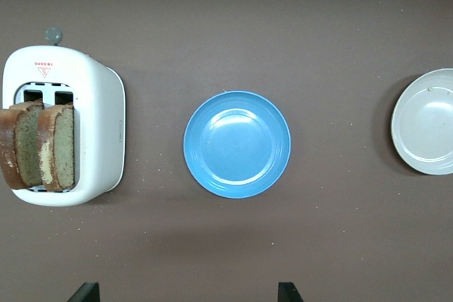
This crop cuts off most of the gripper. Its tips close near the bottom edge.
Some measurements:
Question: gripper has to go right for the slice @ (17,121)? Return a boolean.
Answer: False

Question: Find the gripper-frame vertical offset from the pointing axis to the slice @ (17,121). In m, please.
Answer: up: 0.106

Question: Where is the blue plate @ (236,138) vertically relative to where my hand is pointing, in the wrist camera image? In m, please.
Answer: up: 0.092

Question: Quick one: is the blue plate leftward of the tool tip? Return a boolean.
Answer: False

